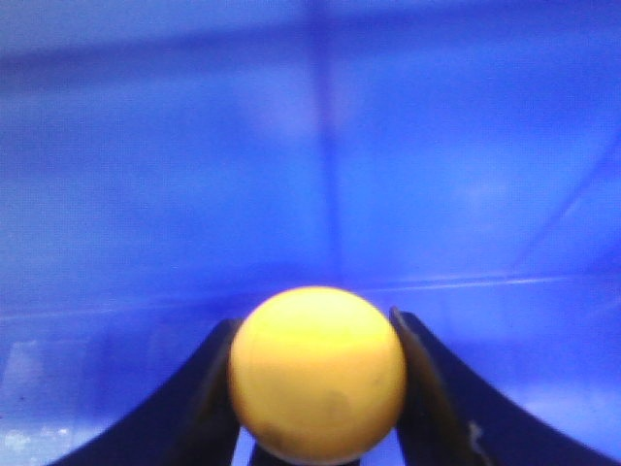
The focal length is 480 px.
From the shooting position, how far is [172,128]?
0.329ft

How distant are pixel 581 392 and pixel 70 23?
0.184 m

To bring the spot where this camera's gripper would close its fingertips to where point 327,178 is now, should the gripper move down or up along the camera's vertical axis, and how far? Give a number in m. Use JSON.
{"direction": "up", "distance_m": 0.043}

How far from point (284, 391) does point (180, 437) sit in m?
0.025

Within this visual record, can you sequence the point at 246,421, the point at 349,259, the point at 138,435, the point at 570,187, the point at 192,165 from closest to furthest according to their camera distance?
the point at 138,435 < the point at 246,421 < the point at 192,165 < the point at 570,187 < the point at 349,259

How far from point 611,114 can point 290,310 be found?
83mm

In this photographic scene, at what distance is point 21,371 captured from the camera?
0.601ft

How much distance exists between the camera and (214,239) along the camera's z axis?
14.6 cm

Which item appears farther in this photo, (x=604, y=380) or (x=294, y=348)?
(x=604, y=380)

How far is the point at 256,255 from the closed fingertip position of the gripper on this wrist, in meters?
0.050

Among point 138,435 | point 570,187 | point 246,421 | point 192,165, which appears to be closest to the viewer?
point 138,435

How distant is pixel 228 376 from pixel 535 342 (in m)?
0.128

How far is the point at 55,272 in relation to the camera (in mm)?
160

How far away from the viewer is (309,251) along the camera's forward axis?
6.22 inches

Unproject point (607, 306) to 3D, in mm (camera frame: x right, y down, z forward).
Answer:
(111, 31, 179)

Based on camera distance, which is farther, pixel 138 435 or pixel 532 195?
pixel 532 195

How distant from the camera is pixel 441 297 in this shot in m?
0.184

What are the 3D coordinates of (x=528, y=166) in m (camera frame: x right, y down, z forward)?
(0.056, -0.014, 0.122)

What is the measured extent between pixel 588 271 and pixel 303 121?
143 mm

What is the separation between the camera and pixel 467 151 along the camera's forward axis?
114mm

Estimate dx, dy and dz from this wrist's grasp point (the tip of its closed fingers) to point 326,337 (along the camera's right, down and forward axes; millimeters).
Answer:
(1, -9, -22)

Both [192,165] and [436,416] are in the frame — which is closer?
[436,416]

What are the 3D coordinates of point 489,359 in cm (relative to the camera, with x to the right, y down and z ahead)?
(6.6, 5.0, 17.4)

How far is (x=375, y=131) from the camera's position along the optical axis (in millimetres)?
106

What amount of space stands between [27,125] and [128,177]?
2.4cm

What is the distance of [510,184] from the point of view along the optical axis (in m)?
0.129

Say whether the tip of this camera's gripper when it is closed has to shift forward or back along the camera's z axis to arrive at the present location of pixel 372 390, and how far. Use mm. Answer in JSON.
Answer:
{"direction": "back", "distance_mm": 26}
